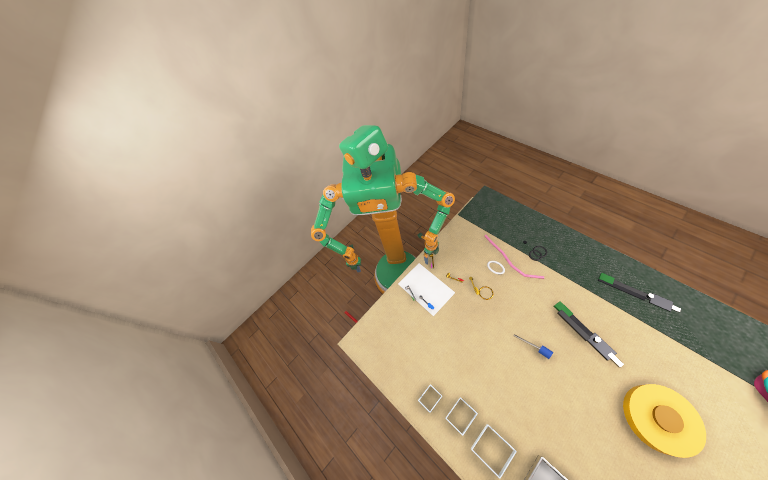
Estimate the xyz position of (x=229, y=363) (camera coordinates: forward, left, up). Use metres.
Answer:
(2.156, 1.216, -0.972)

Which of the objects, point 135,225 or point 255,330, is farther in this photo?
point 255,330

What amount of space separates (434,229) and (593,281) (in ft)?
2.855

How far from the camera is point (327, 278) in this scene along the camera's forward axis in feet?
8.204

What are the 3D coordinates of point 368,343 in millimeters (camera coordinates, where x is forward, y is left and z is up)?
(1445, 82, -546)

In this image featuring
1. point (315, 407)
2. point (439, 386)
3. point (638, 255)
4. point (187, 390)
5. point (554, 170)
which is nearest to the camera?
point (439, 386)

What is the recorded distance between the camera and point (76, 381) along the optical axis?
1.108 m

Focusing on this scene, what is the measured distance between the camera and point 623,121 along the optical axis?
2172 millimetres

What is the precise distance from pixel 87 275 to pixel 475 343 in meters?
1.976

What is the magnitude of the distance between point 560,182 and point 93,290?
3507 millimetres

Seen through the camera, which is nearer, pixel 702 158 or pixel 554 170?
pixel 702 158

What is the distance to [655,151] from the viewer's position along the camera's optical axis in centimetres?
216.4

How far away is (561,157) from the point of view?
2745 mm

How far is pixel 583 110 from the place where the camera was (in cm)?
231.3

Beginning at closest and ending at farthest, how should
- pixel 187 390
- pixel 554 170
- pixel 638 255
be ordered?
pixel 187 390, pixel 638 255, pixel 554 170

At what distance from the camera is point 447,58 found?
8.270ft

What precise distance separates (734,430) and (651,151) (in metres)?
1.987

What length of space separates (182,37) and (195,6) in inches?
5.34

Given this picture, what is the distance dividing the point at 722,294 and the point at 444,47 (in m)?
2.817

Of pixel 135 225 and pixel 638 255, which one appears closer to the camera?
pixel 135 225

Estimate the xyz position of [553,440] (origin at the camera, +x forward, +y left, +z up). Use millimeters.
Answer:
(1127, -697, -825)

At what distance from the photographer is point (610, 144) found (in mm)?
2353

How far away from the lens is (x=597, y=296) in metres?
1.377
